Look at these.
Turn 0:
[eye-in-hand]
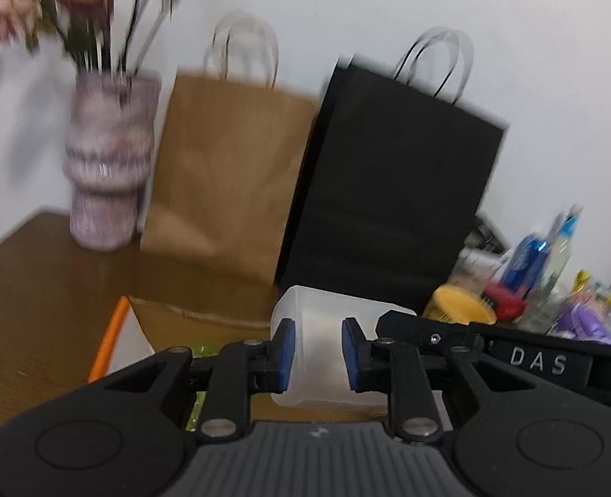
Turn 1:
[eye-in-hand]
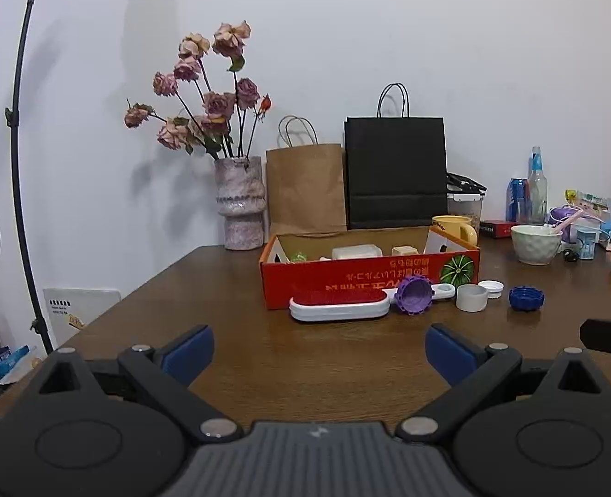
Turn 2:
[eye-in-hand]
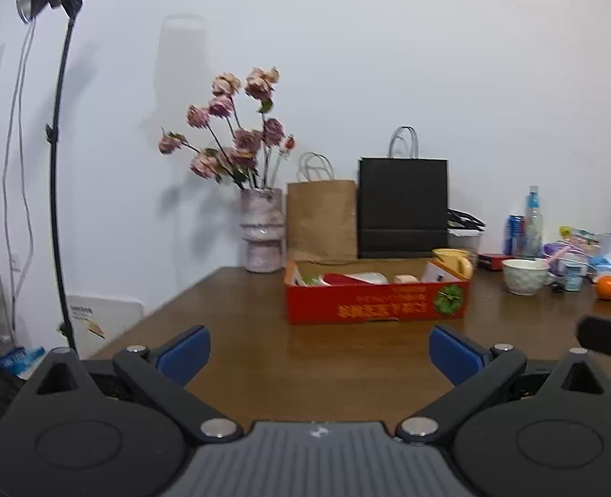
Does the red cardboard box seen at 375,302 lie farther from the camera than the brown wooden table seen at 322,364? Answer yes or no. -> yes
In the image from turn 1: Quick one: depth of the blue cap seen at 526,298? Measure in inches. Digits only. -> 16
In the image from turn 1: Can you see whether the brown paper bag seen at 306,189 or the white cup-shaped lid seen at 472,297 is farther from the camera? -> brown paper bag
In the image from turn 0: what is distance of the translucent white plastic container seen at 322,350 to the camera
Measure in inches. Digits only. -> 6
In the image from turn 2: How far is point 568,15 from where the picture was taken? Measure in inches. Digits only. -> 33
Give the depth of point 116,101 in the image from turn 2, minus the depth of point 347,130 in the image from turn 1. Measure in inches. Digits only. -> 10
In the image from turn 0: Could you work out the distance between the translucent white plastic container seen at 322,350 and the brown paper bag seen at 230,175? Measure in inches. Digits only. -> 14
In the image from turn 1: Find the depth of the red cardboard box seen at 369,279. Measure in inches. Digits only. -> 19
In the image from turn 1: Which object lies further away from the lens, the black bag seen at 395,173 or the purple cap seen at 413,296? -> black bag
